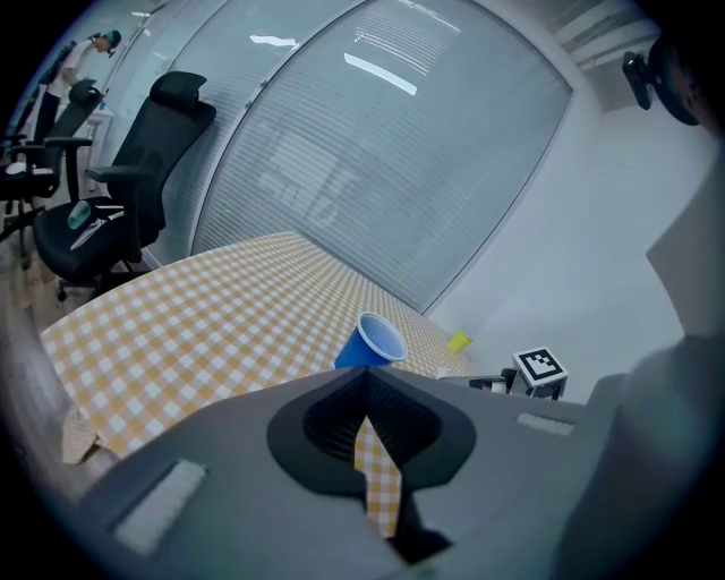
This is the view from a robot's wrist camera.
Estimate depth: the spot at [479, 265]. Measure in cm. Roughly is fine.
Around 59 cm.
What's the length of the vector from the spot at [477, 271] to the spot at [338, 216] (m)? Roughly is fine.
I get 0.57 m.
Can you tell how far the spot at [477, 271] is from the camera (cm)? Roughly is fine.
The camera is 60 cm from the spot at [477, 271].
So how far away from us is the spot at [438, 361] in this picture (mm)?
It's roughly 407 mm from the lens.
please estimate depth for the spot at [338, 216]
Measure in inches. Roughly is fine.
Around 23 in.
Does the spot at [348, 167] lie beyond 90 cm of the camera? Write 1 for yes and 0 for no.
0
